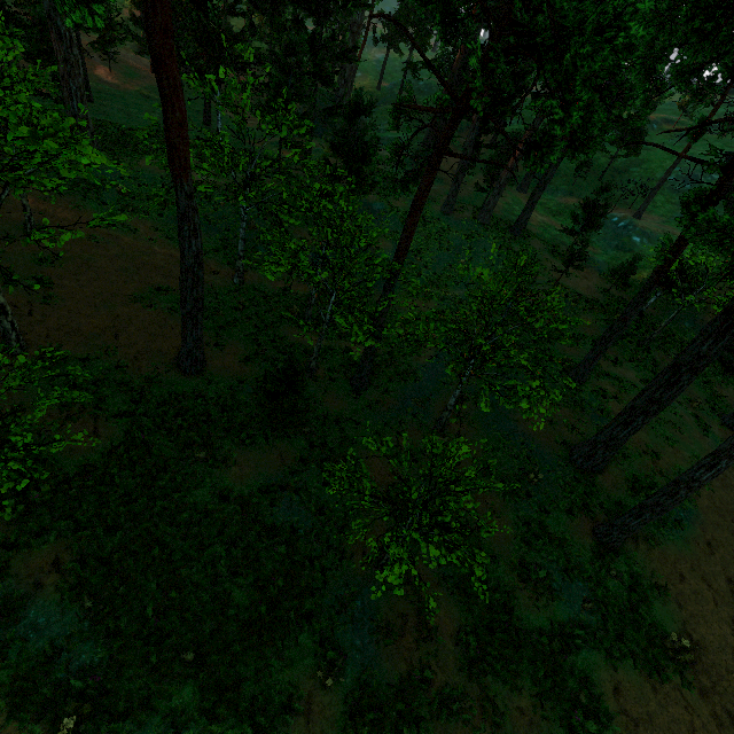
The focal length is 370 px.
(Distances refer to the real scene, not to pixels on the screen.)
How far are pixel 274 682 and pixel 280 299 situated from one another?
55.4 feet

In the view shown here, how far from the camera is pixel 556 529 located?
13211mm

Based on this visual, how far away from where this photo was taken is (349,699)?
862 centimetres

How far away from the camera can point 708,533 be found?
14.1 metres

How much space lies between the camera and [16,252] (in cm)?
1609

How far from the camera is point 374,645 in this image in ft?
31.2

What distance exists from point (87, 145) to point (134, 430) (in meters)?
8.20

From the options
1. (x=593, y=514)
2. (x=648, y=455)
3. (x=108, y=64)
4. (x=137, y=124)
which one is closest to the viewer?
(x=593, y=514)

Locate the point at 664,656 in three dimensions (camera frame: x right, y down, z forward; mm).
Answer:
(8749, 8513, 10789)

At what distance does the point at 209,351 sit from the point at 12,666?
36.0 feet

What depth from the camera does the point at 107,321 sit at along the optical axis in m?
15.2

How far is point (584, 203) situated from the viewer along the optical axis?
101ft

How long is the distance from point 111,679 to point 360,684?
18.0ft

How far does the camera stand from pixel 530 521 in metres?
13.2

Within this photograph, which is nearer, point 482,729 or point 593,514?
point 482,729

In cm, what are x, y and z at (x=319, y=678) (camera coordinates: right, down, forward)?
(-114, 745, 878)

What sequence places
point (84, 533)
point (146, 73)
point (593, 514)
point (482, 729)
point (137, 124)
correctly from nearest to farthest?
point (482, 729), point (84, 533), point (593, 514), point (137, 124), point (146, 73)

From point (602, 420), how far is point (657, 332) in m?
9.86

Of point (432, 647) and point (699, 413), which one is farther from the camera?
point (699, 413)

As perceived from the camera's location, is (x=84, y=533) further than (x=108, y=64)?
No

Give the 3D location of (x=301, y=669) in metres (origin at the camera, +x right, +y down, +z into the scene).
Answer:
(-1.59, 7.28, 8.84)

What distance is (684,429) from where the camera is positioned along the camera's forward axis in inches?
717

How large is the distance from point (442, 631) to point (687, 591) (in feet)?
29.9
